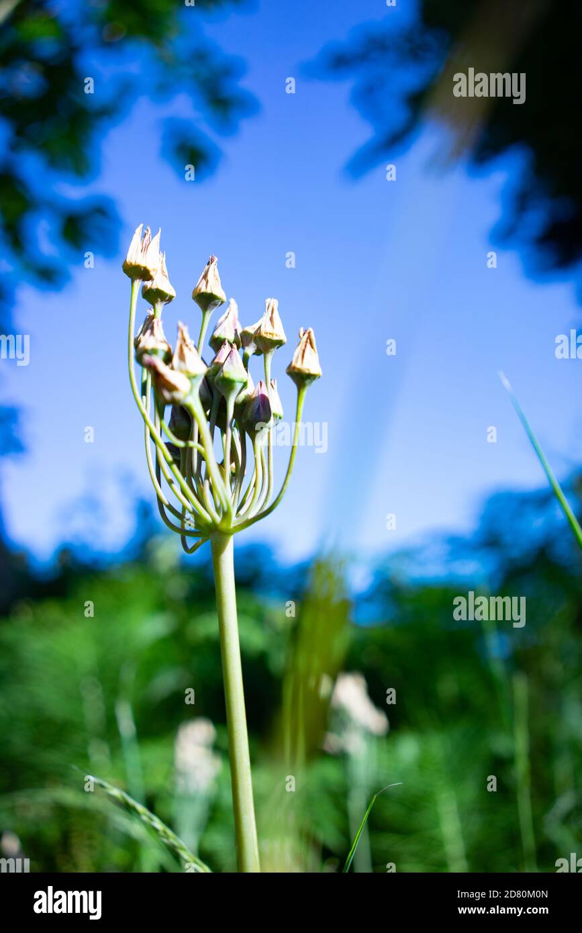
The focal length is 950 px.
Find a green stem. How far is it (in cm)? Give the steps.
Position in the image: (236, 703)
Opposite edges: (219, 533), (250, 871)
Span in the image = √((250 - 219)² + (871 - 533)²) = 339 px
Real span ≈ 11.7 cm
Distance = focal length × real span / span in the image = 950 × 11.7 / 339 = 32.8 cm
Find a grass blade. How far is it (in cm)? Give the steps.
Position in the image: (152, 825)
Opposite edges: (88, 774), (209, 871)
Span in the image = √((209 - 88)² + (871 - 774)²) = 155 px
Real span ≈ 5.5 cm
Distance = focal length × real span / span in the image = 950 × 5.5 / 155 = 33.7 cm
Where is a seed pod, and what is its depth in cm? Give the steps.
Position in the image: (209, 287)
Opposite edges: (207, 310), (212, 256)
Span in the image = √((212 - 207)² + (310 - 256)²) = 54 px
Real span ≈ 2.2 cm
Distance = focal length × real span / span in the image = 950 × 2.2 / 54 = 38.7 cm
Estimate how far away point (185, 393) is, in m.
0.32
